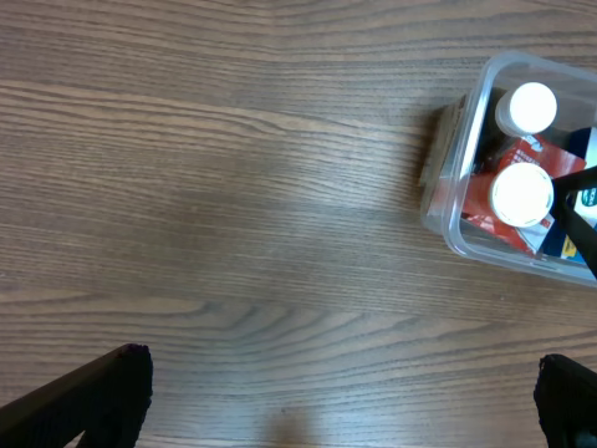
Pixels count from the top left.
Looking at the image, does the white ribbed cap near x=521, y=188 sit to the right of the end effector?
1) No
2) Yes
-> 2)
Ignoring left-right and up-down, how far ahead of the fingers along the gripper's pointing direction is the white ribbed cap near x=521, y=188?
1) 0.04 meters
2) 0.13 meters
3) 0.03 meters
4) 0.08 meters
-> 2)
